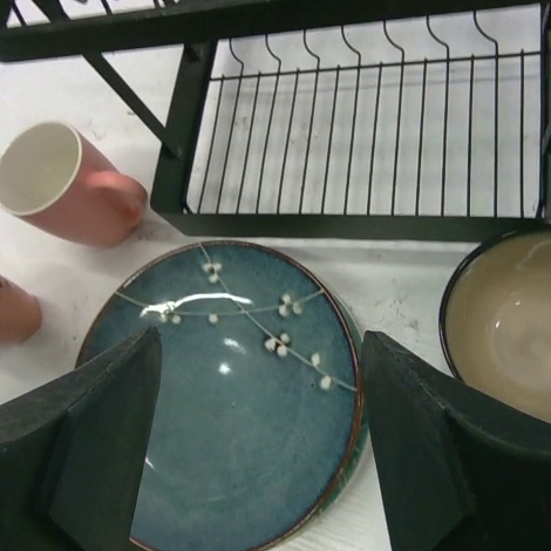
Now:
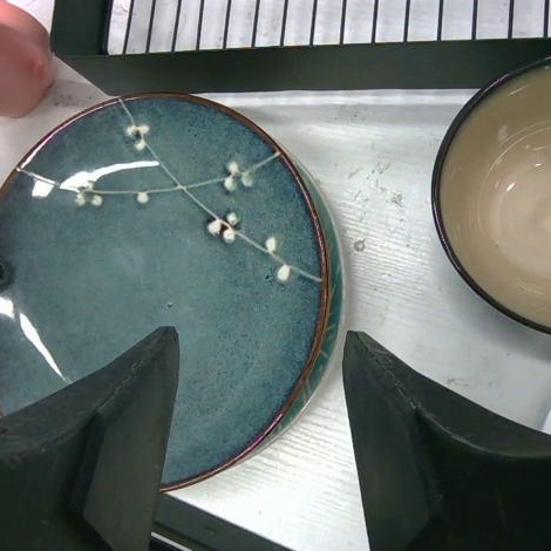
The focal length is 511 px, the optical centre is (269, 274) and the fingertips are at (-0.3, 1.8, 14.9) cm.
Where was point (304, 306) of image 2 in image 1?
[342, 410]
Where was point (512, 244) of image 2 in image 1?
[505, 363]
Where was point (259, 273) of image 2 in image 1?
[306, 382]
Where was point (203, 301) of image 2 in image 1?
[260, 403]
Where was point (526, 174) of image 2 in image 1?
[513, 309]
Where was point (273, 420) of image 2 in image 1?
[316, 503]
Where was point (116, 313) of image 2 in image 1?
[188, 411]
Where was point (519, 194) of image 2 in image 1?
[509, 324]
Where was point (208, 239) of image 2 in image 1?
[264, 353]
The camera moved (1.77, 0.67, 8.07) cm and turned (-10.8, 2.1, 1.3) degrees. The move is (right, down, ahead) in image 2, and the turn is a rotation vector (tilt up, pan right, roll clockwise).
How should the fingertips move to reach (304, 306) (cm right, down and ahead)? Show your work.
In image 1: (342, 410)
Lens distortion: small
Corrected for the turn = (342, 410) rotated by (10.8, -2.1, -1.3) degrees = (323, 309)
Parallax in x = 323 − 304 = 19 px
Pixels from centre = 323 − 269 = 54 px
Depth = (focal length × move right − pixels from centre × move ahead) / parallax = (511 × 1.77 − 54 × 8.07) / 19 = (904.47 − 435.78) / 19 = 468.69 / 19 = 24.7 cm
Right of the camera = (x − centre x) × depth / focal length = (304 − 269) × 24.7 / 511 = 1.7 cm
Down from the camera = (y − centre y) × depth / focal length = (306 − 274) × 24.7 / 511 = 1.5 cm
Offset = (right, down, depth) − fingertips = (1.7, 1.5, 24.7) − (-0.3, 1.8, 14.9) = (2.0, -0.3, 9.8) cm
Would the fingertips close on that exact spot? no
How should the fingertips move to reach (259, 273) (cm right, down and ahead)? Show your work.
In image 1: (306, 382)
Lens distortion: small
Corrected for the turn = (306, 382) rotated by (10.8, -2.1, -1.3) degrees = (288, 283)
Parallax in x = 288 − 259 = 29 px
Pixels from centre = 288 − 269 = 19 px
Depth = (focal length × move right − pixels from centre × move ahead) / parallax = (511 × 1.77 − 19 × 8.07) / 29 = (904.47 − 153.33) / 29 = 751.14 / 29 = 25.9 cm
Right of the camera = (x − centre x) × depth / focal length = (259 − 269) × 25.9 / 511 = -0.5 cm
Down from the camera = (y − centre y) × depth / focal length = (273 − 274) × 25.9 / 511 = -0.1 cm
Offset = (right, down, depth) − fingertips = (-0.5, -0.1, 25.9) − (-0.3, 1.8, 14.9) = (-0.2, -1.9, 11.0) cm
Would the fingertips close on that exact spot? no
